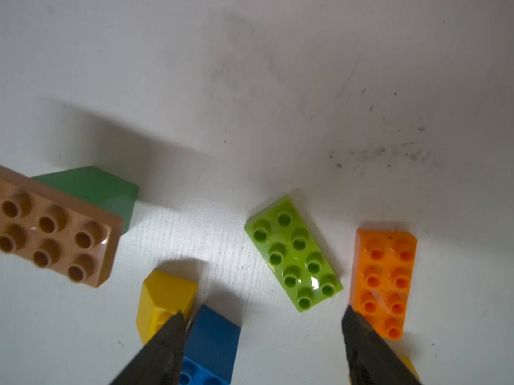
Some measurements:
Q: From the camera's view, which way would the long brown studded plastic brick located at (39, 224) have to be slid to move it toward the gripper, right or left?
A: Right.
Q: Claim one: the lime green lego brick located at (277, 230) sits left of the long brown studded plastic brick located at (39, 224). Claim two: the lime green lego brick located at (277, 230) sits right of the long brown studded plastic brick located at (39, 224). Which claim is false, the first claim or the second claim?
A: The first claim.
